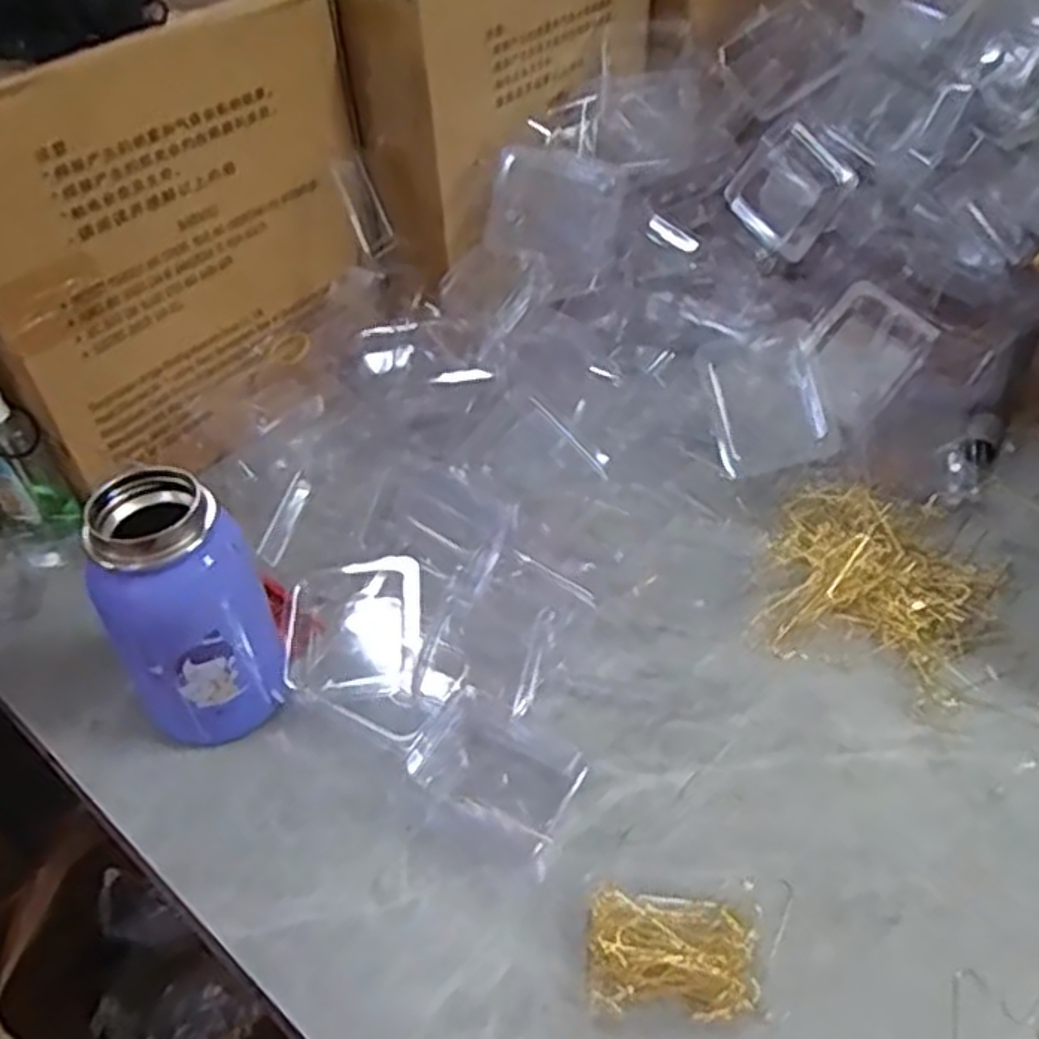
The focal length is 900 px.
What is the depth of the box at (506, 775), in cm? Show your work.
Endpoints: (406, 752), (552, 842)
Physical size ≈ 8.6 cm
Size in pixels = √((552 - 406)² + (842 - 752)²) = 172 px
Distance = focal length · physical size / size in pixels = 900 · 8.6 / 172 = 45.0 cm
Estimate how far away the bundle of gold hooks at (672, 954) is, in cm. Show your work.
Endpoints: (586, 954), (756, 954)
Physical size ≈ 7.3 cm
Size in pixels = 756 - 586 = 170 px
Distance = focal length · physical size / size in pixels = 900 · 7.3 / 170 = 38.6 cm
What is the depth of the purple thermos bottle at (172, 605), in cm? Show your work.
Endpoints: (122, 475), (247, 734)
Physical size ≈ 14.5 cm
Size in pixels = √((247 - 122)² + (734 - 475)²) = 288 px
Distance = focal length · physical size / size in pixels = 900 · 14.5 / 288 = 45.3 cm
